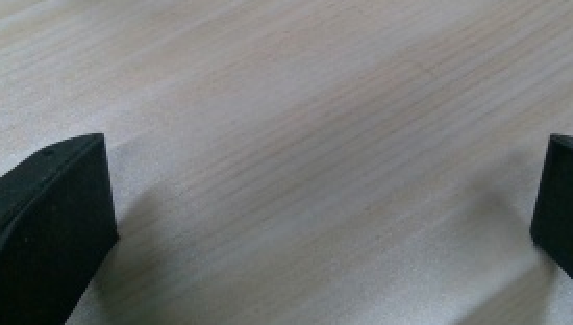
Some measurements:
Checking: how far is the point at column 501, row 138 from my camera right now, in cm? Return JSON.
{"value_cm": 11.0}
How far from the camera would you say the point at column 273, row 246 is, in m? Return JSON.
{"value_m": 0.101}
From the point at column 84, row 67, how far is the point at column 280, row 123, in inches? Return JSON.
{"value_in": 2.2}
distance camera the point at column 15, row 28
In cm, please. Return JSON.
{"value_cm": 12.2}
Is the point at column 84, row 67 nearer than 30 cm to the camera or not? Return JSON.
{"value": true}
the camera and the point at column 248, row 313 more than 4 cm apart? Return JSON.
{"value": true}
